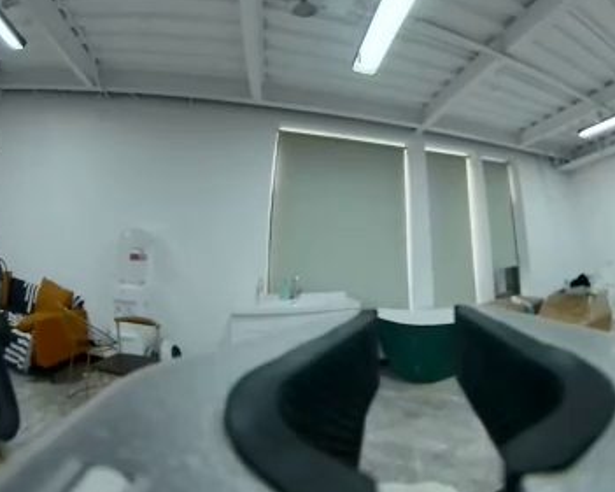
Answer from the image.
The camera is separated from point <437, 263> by 3.0 metres.
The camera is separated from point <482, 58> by 1.5 metres.
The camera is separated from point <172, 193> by 2.7 metres.
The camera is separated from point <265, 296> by 2.7 metres.
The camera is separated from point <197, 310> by 2.6 metres.
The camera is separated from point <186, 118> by 2.7 metres.
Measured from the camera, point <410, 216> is 2.9 metres away.
